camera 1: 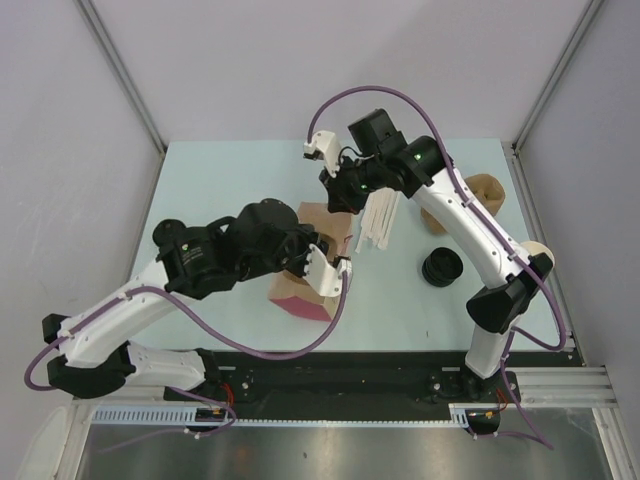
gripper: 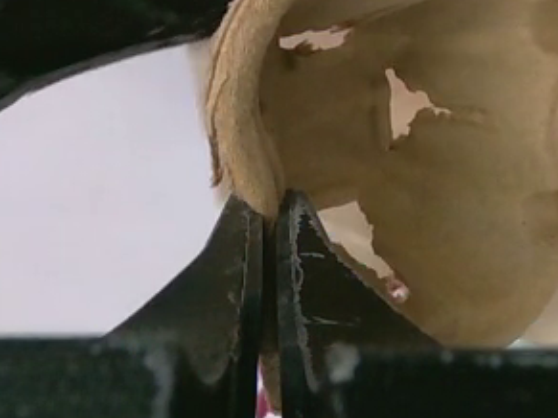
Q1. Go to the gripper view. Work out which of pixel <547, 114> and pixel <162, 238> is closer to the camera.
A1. pixel <547, 114>

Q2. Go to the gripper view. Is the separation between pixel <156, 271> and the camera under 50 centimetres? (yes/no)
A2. no

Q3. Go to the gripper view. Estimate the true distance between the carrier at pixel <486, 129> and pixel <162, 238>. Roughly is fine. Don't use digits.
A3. sixty-two centimetres

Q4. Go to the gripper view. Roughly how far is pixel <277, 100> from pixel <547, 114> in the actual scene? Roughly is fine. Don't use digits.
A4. seven centimetres

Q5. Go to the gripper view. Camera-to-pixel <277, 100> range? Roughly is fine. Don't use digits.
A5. seventeen centimetres

